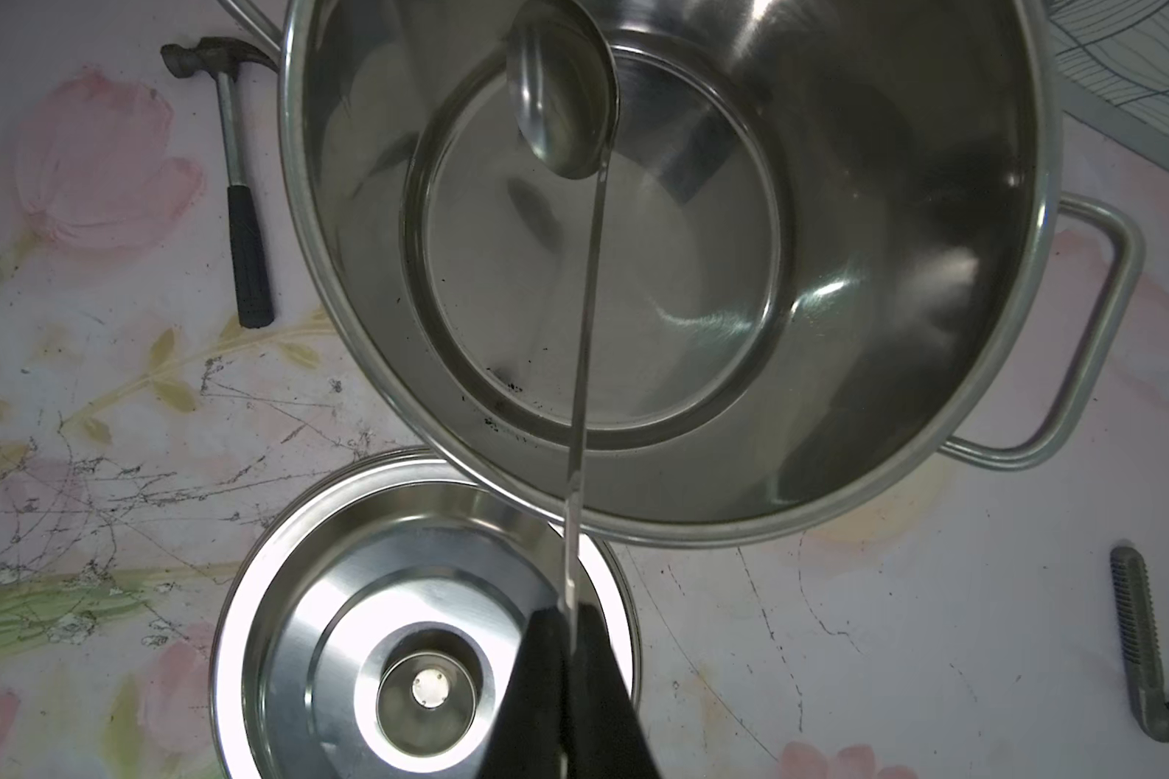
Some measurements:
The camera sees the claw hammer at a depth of 303 millimeters.
